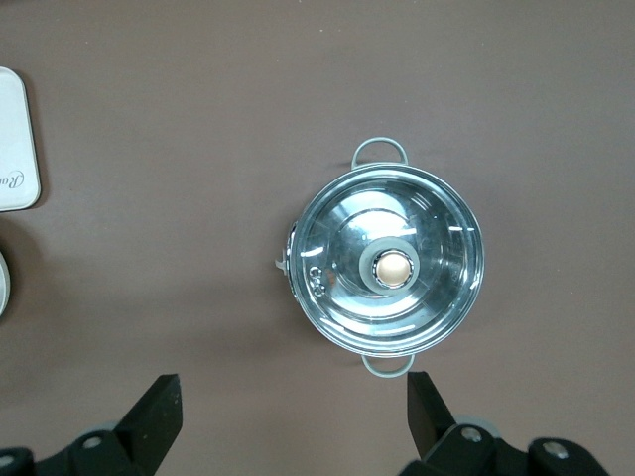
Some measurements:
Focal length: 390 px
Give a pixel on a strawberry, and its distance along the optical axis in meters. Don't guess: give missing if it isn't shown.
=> missing
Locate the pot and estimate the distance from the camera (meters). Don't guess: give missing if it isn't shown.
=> 386,266, 0.436 metres
